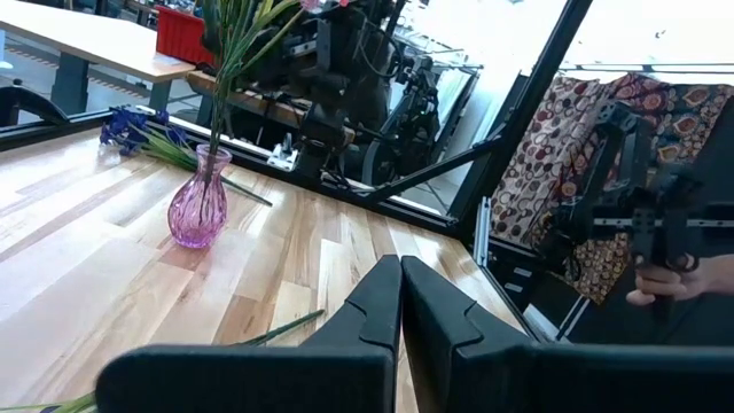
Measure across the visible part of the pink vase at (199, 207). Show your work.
Real size ≈ 11.5 cm
Endpoints: (182, 245), (226, 151)
Size in pixels = √((226 - 182)² + (245 - 151)²) = 104 px
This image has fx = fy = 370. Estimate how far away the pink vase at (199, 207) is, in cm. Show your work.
Distance = focal length × real size / size in pixels = 370 × 11.5 / 104 = 40.9 cm
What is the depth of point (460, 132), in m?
4.605
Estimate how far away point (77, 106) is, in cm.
147.8
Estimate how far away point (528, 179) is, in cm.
348.4
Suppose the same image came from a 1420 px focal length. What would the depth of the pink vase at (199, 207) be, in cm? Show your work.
Distance = focal length × real size / size in pixels = 1420 × 11.5 / 104 = 157.0 cm
